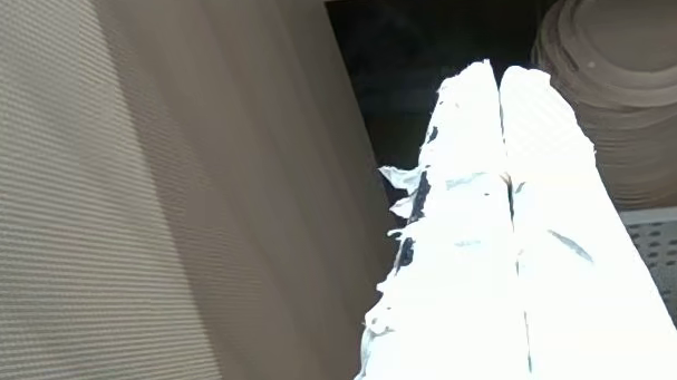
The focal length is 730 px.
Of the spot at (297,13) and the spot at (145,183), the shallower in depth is the spot at (145,183).
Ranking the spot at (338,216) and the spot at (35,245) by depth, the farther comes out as the spot at (338,216).
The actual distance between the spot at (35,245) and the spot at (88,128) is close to 3.8 cm.
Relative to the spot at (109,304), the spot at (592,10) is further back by 28.6 cm.
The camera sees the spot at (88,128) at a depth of 21.7 cm.
